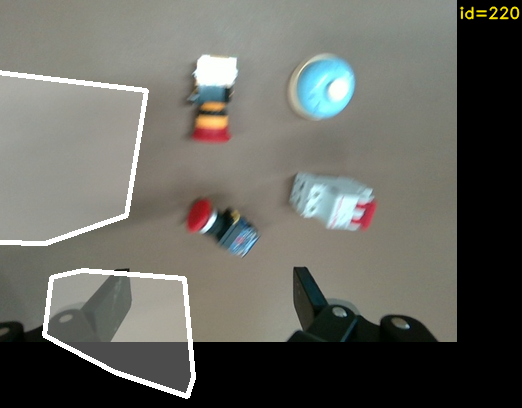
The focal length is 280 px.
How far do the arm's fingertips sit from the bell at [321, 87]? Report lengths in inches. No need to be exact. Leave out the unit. 8
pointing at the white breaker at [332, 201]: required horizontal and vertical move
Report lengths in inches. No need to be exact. right: 5, up: 1
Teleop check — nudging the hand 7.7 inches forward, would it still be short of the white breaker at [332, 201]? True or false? false
